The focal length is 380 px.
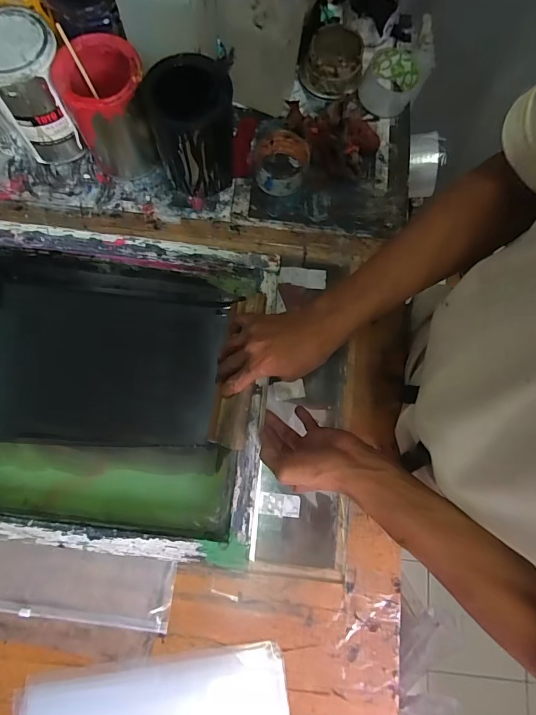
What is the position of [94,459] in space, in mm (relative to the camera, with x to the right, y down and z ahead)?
(-227, 132, 491)

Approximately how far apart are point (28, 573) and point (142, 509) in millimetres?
154

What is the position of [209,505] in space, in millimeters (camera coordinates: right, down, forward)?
(-77, 189, 496)

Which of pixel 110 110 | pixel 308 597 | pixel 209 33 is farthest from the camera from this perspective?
pixel 209 33

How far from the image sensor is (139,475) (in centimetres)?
49.7

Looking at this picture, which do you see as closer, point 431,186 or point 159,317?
point 159,317

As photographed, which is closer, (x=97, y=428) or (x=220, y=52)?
(x=97, y=428)

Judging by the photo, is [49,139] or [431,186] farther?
[431,186]

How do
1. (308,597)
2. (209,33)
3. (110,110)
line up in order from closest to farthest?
1. (110,110)
2. (308,597)
3. (209,33)

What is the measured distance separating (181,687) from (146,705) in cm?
4.2

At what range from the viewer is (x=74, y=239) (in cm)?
50.3

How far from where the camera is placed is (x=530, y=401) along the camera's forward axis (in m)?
0.239

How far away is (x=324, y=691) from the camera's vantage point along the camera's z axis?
18.60 inches

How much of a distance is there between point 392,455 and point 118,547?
35.7 centimetres

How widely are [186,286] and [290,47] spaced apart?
0.347 meters

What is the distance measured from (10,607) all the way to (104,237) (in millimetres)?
478

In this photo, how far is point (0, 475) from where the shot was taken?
0.479 m

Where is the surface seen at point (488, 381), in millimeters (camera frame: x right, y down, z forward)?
(154, 16, 278)

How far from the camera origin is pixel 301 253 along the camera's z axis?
0.571 m

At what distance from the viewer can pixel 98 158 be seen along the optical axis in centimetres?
55.8

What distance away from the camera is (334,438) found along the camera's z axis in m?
0.417

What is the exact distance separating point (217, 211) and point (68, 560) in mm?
515

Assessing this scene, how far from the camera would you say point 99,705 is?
44.4cm
